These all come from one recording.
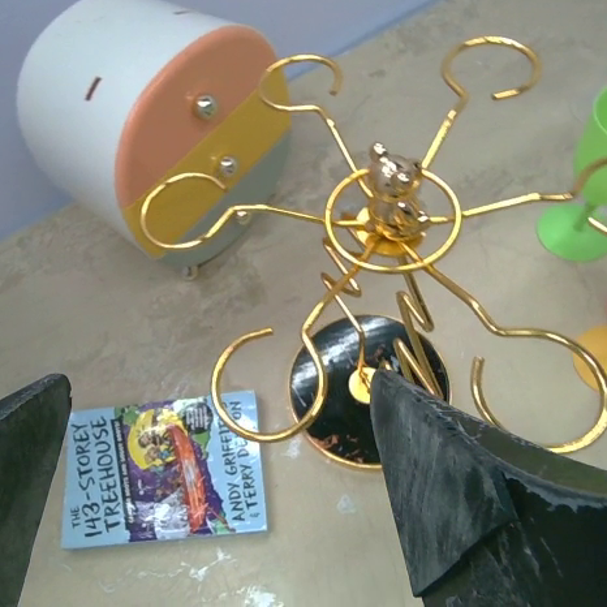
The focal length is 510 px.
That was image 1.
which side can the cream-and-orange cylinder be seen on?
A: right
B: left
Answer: B
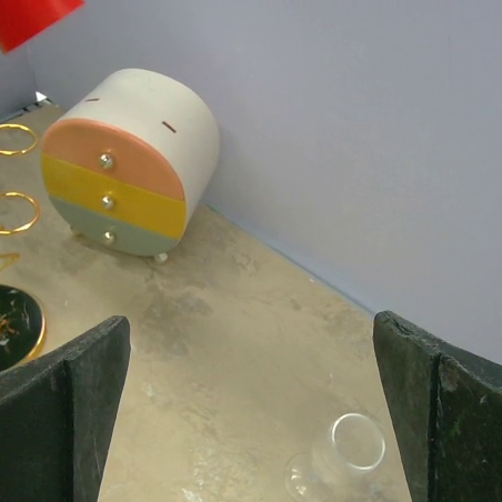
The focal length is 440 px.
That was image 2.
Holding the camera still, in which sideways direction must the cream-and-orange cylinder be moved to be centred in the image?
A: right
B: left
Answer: A
